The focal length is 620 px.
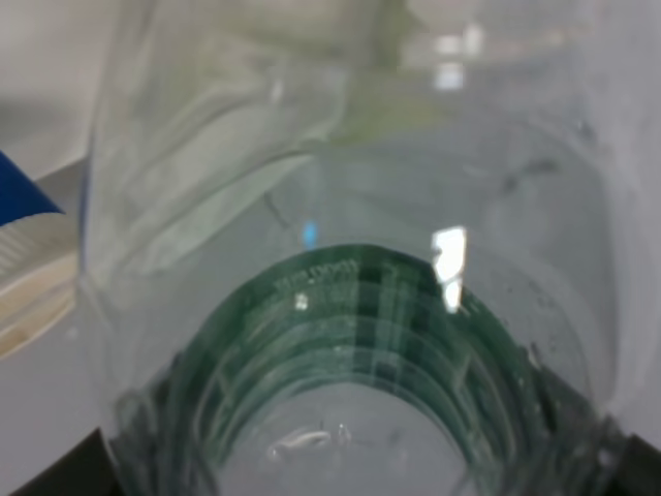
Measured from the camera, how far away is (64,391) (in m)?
0.356

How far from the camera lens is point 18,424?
34.3 centimetres

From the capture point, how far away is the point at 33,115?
30.4cm

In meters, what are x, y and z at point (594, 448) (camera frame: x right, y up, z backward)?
(0.036, -0.026, -0.084)

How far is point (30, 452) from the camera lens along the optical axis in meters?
0.339

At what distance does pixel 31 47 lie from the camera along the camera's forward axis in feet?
0.871

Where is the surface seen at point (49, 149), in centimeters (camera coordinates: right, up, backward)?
(-15.1, 5.5, -33.9)

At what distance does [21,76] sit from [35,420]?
185 mm

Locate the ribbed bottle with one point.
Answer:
(341, 259)

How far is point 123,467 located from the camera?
8.2cm

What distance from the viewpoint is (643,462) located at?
81 mm

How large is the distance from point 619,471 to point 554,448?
0.013 meters

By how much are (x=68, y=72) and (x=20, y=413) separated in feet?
0.610

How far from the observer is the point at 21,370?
35.5 centimetres
